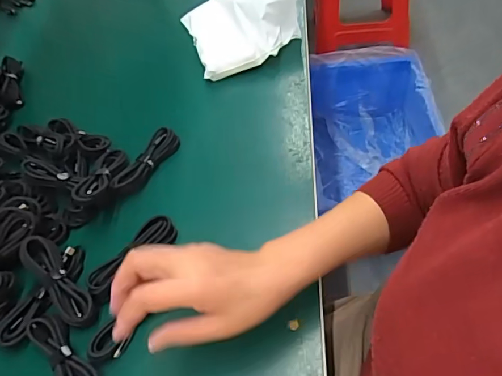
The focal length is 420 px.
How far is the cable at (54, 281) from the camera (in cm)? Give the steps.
Edge pixels: (27, 238), (91, 325)
Actual size ≈ 11.3 cm
Size in pixels = √((91 - 27)² + (325 - 238)²) = 108 px
Distance = focal length · actual size / size in pixels = 420 · 11.3 / 108 = 43.9 cm
